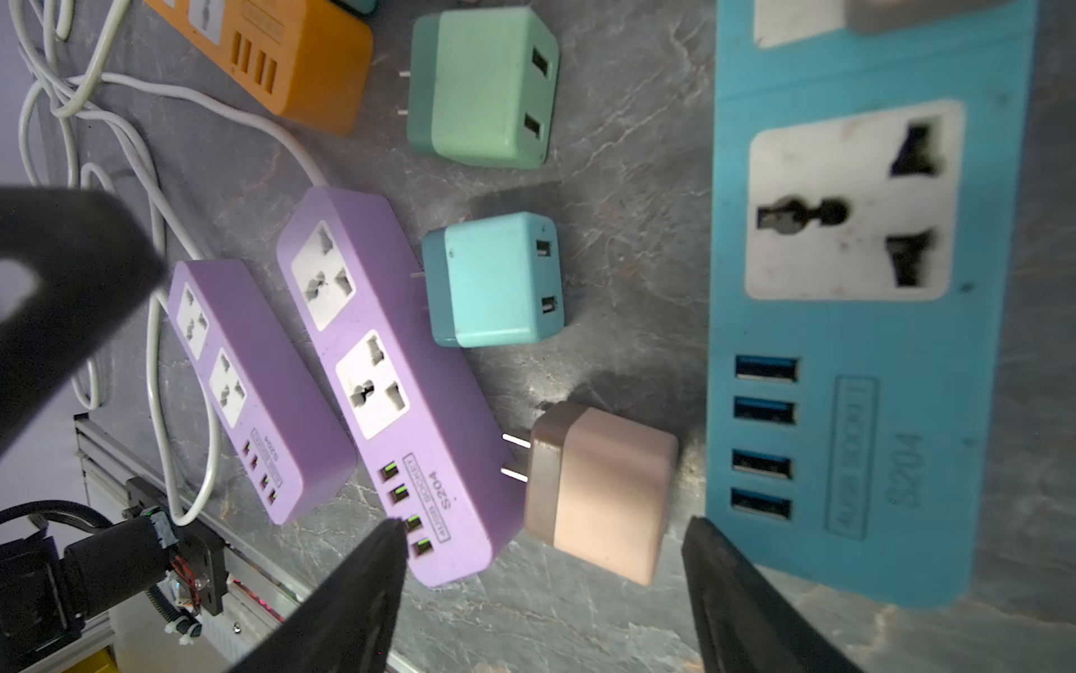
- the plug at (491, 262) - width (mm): 48
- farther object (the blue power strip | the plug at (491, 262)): plug
